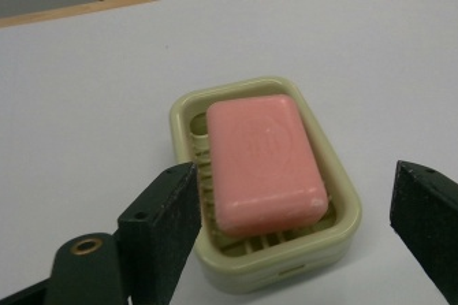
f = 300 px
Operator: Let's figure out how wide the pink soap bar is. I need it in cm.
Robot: 5.1
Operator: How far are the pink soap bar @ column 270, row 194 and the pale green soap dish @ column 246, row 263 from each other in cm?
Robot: 3.2
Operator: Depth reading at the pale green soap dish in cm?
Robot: 13.3
